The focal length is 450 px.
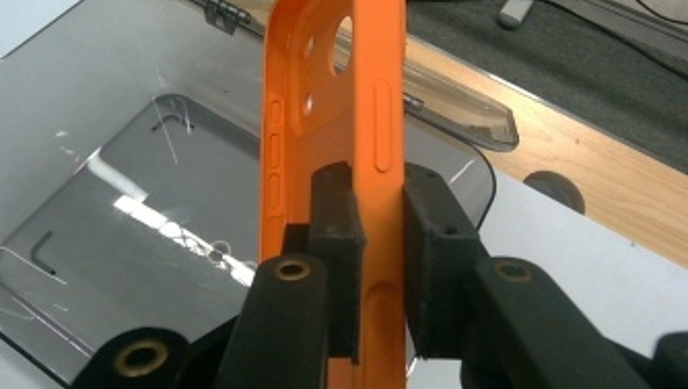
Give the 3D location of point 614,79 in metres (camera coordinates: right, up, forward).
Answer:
(0.812, 0.347, 1.348)

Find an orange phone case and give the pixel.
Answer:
(338, 138)

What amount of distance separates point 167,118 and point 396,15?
0.254 m

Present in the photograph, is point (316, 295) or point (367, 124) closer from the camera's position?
point (316, 295)

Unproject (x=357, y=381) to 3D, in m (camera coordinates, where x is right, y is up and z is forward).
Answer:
(0.003, -0.036, 0.088)

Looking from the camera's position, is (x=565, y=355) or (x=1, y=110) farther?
(x=1, y=110)

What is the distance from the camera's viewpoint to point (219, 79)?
0.333 meters

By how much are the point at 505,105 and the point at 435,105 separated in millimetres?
93

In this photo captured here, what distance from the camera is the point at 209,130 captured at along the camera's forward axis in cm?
31.1

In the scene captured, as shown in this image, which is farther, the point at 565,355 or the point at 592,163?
the point at 592,163

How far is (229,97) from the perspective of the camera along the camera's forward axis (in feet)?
1.070

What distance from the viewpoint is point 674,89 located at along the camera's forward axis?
1.359 metres

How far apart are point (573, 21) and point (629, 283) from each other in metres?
1.410

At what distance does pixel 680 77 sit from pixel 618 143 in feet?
4.368

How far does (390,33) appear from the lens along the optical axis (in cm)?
9.8

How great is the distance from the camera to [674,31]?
1477 millimetres

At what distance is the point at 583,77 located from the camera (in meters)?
1.337

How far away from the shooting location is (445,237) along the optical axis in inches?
2.92
